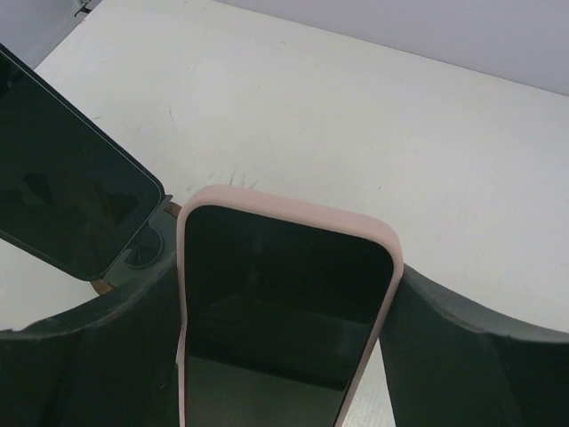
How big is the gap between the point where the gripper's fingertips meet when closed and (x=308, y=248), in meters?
0.04

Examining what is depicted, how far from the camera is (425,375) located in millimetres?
88

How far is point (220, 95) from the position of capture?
1.182ft

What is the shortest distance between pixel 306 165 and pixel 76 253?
0.20 m

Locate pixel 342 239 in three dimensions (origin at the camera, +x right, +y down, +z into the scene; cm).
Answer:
(1.8, 0.7, 10.8)

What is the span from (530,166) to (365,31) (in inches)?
8.80

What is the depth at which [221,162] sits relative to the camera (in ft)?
1.07

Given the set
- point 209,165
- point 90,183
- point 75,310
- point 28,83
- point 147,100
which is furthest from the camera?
point 147,100

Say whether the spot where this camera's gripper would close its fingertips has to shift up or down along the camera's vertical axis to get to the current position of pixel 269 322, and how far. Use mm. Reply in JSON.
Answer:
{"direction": "down", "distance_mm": 21}

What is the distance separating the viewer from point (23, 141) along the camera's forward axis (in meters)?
0.17

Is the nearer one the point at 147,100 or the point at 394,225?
the point at 394,225

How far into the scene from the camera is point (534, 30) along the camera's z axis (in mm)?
322

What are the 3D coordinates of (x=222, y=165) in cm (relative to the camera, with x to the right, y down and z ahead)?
(-5.8, -4.9, 32.3)

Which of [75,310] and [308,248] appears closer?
[75,310]

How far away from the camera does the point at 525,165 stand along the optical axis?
0.33m

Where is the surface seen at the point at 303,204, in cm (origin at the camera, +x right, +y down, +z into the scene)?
(0.6, -0.5, 11.2)

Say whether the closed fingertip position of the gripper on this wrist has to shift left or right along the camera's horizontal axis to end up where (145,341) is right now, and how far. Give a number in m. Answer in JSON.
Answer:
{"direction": "left", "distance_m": 0.037}

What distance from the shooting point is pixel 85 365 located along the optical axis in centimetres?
6.7

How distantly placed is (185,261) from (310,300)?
4.6cm

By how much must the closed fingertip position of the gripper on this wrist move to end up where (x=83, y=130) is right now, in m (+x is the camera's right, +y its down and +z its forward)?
(-0.109, -0.065, 0.038)

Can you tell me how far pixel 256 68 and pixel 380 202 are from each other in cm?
20.2

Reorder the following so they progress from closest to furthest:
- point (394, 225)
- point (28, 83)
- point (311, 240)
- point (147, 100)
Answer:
1. point (311, 240)
2. point (28, 83)
3. point (394, 225)
4. point (147, 100)

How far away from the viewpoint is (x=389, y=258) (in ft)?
0.36

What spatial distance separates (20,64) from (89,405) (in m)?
0.17

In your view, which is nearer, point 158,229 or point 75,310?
point 75,310

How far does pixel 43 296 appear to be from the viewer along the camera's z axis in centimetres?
27.1
